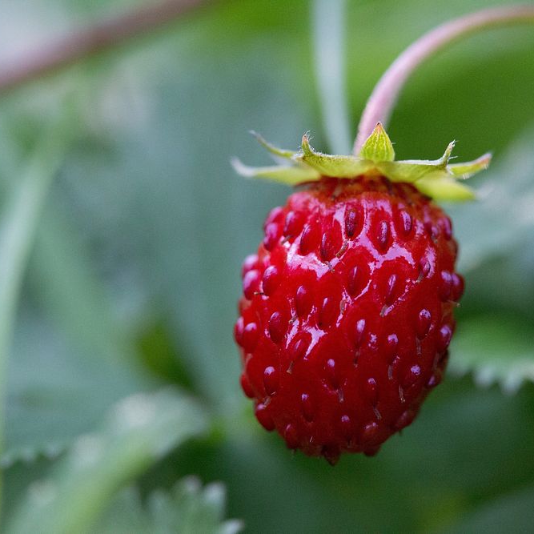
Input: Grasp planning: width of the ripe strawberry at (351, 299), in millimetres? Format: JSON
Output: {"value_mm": 11}
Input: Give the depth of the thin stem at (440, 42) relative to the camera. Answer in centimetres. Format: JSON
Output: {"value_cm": 7.2}
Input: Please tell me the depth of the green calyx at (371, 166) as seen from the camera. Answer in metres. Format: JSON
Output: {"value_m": 0.068}
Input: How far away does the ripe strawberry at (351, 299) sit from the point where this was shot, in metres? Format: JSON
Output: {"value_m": 0.065}
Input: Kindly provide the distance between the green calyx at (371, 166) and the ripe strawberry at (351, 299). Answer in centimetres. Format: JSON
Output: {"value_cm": 0.8}
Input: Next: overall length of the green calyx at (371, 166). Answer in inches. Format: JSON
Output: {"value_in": 0.5}
